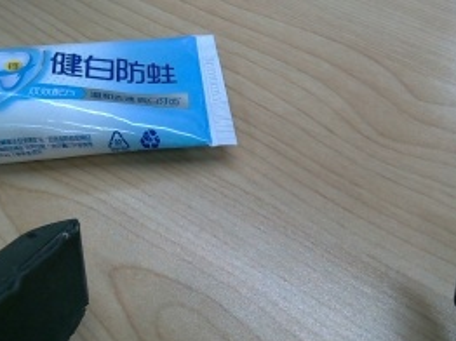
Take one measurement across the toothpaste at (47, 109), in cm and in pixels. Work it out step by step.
Actual span ≈ 3.9 cm
Opposite edges: (42, 48), (52, 157)
Span in the image = √((52 - 42)² + (157 - 48)²) = 109 px
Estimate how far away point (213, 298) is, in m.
0.111
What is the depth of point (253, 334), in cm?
10.6
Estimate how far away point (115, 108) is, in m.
0.126
